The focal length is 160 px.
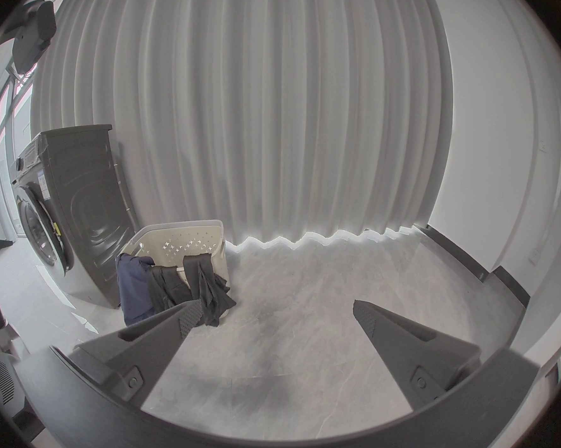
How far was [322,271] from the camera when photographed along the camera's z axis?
0.90 meters

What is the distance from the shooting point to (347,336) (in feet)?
1.84

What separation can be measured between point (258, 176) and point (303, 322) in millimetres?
763

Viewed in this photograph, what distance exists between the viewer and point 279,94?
688 millimetres

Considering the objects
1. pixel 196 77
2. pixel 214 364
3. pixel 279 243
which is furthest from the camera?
pixel 279 243

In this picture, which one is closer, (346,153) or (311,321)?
(311,321)

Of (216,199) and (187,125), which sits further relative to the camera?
(216,199)

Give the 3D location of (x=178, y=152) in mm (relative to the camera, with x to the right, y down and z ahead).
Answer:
(-588, -413, 803)

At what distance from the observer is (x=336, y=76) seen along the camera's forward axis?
677 millimetres

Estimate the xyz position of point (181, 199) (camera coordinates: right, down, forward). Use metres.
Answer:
(-0.618, -0.154, 0.930)

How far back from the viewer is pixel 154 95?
0.57 meters

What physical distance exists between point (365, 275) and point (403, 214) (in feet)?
2.25

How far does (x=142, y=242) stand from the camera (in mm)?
555

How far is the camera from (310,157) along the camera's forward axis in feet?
2.81

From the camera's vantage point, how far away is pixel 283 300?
28.61 inches

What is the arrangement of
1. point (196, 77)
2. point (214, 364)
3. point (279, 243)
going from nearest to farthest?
point (214, 364), point (196, 77), point (279, 243)

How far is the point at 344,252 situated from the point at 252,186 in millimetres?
719

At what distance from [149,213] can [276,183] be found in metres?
0.84

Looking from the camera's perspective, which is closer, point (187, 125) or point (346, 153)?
point (187, 125)

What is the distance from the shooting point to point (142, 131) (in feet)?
2.27

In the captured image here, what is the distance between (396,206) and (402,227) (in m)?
0.29

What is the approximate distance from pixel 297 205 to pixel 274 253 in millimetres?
335

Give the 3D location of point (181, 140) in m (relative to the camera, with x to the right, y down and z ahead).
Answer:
(-0.549, -0.463, 0.762)
